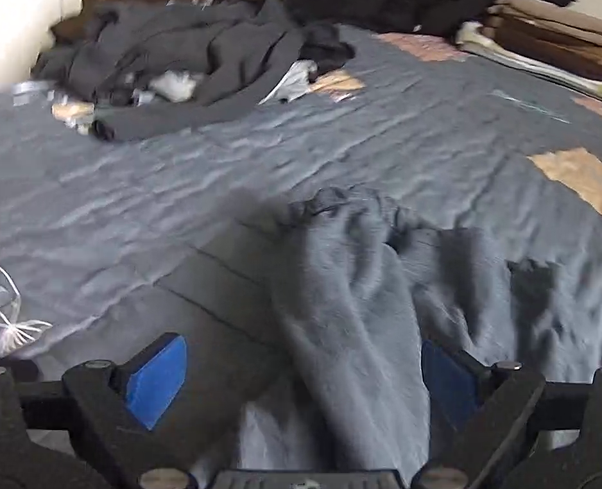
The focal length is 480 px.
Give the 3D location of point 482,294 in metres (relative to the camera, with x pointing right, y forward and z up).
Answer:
(0.135, 0.338, -0.038)

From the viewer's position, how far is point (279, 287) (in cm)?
31.2

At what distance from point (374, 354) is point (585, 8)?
5.105ft

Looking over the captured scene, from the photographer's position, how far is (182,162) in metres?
0.510

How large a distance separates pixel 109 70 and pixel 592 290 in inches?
26.29

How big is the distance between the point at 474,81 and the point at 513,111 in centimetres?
16.0

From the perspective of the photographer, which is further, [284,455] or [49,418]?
[284,455]

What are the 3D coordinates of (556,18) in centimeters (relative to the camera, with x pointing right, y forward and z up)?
(66.8, 102.2, 58.6)

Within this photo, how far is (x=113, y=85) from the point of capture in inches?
24.78

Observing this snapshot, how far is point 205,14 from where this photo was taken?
0.725 meters

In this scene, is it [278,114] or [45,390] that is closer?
[45,390]

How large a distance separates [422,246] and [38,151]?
454 mm

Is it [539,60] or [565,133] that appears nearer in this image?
[565,133]

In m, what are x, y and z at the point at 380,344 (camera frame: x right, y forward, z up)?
(0.049, 0.288, -0.062)

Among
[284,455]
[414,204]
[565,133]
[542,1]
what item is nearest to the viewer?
[284,455]

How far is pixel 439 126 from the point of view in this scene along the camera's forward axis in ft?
2.291

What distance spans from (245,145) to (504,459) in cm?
53.0

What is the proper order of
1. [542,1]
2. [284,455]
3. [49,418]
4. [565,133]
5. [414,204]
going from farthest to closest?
[542,1] > [565,133] > [414,204] > [284,455] > [49,418]

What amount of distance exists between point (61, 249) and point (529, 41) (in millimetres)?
1189

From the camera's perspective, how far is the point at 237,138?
0.568 m

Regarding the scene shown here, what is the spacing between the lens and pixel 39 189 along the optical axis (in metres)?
0.448

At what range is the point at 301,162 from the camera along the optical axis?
54.0 centimetres

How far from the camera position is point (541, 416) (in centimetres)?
8.0
